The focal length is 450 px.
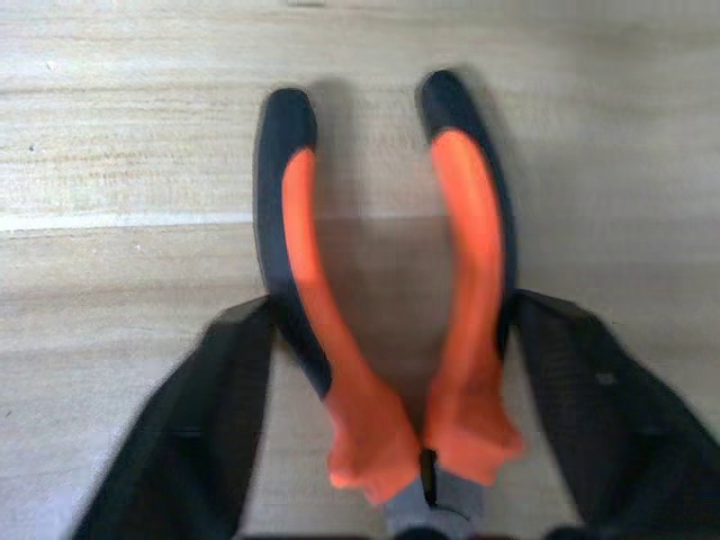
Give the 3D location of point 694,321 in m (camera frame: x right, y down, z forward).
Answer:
(0.092, 0.013, 0.119)

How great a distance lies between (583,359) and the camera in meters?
0.074

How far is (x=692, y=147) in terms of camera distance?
0.402 ft

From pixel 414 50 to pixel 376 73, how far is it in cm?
1.3

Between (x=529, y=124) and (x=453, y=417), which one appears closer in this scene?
(x=453, y=417)

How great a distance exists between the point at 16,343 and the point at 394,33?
0.124 meters

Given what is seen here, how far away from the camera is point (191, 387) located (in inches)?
2.70

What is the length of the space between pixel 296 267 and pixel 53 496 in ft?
0.267

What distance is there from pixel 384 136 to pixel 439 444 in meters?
0.076

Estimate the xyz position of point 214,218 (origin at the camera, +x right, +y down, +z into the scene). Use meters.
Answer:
(-0.036, -0.013, 0.113)

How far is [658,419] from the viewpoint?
0.065m

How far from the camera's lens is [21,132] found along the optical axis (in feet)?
0.368

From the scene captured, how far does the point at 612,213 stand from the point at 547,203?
0.061 feet

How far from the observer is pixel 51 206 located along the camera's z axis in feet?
0.365

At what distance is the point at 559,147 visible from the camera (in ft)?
0.393

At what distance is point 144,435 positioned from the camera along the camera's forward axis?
6.4cm

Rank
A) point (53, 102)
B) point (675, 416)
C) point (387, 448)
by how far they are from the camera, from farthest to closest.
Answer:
point (53, 102)
point (387, 448)
point (675, 416)

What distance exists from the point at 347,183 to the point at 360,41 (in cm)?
4.0

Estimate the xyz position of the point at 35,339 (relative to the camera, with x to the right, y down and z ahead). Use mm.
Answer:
(-77, 16, 107)

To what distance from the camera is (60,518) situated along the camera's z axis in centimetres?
10.5

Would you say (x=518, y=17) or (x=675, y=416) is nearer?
(x=675, y=416)

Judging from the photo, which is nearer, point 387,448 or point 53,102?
point 387,448

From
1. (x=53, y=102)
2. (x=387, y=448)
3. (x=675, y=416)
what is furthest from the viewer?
(x=53, y=102)
